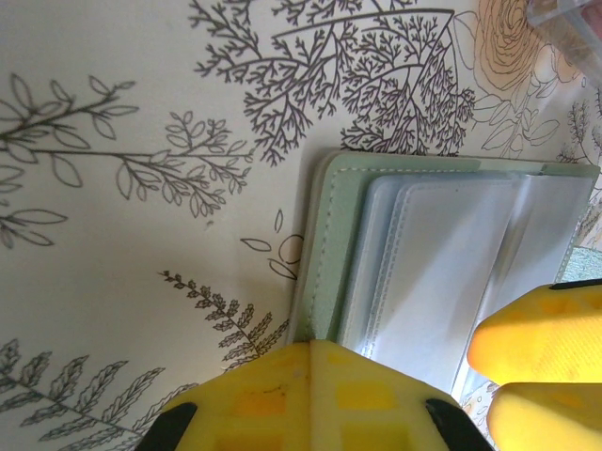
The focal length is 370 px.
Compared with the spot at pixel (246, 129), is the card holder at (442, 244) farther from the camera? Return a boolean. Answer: True
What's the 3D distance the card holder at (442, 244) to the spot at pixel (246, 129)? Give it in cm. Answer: 6.9 centimetres.
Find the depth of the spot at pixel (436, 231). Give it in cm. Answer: 10.3 centimetres.
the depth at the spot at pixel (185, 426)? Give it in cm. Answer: 5.8 centimetres.
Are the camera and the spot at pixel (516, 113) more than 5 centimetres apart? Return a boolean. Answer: True
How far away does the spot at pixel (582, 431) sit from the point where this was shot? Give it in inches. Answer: 2.9 inches.
